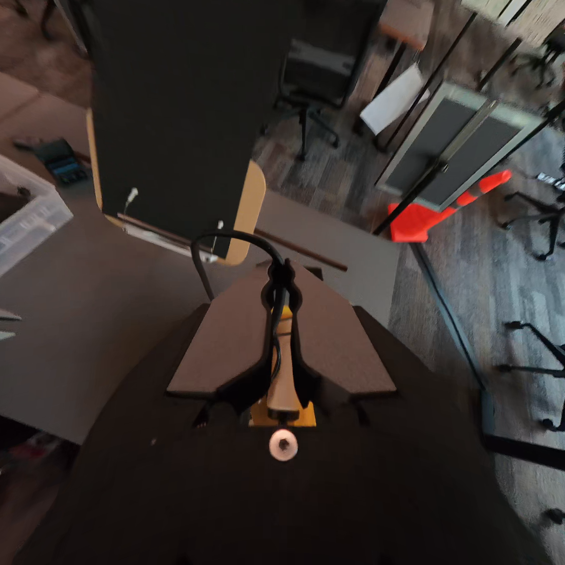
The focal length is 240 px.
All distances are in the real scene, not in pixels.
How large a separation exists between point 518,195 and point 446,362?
6.226 ft

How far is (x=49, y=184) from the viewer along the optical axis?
1.687ft

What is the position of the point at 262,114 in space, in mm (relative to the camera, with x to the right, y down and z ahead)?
(-33, -279, 394)

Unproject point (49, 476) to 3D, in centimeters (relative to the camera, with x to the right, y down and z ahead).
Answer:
(-46.9, 39.2, 47.8)

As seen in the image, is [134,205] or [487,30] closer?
[134,205]

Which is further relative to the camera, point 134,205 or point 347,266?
point 347,266

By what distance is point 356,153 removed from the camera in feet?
6.797

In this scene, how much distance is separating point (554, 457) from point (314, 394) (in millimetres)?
1674

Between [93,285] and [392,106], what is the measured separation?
93.96 inches

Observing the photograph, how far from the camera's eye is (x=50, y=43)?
1.808m

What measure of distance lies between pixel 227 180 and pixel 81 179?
471mm

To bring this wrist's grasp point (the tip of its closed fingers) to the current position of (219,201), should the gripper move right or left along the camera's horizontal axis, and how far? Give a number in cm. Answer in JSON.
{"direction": "left", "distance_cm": 12.4}

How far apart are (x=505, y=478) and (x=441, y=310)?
3.107 feet

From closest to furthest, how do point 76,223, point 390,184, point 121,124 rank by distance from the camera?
point 121,124, point 76,223, point 390,184

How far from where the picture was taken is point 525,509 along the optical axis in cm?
125.8

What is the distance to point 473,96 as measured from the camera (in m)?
0.535

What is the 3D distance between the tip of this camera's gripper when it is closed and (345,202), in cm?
184.1

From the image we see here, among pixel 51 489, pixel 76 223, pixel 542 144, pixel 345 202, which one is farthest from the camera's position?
pixel 542 144

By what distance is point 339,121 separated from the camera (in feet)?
7.214

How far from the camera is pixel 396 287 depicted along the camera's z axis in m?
1.638

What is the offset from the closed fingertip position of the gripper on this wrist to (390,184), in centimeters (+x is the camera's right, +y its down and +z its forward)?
(35.3, -30.5, 62.3)

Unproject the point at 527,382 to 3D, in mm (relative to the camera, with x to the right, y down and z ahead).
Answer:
(1599, 652, 1548)

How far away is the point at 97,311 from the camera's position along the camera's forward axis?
20.87 inches

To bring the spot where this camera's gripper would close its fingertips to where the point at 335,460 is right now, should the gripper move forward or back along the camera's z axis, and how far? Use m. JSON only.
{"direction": "back", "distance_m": 0.105}

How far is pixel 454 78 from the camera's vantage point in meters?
3.063

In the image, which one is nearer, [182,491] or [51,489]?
[182,491]

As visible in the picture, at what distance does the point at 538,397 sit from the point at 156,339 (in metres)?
2.253
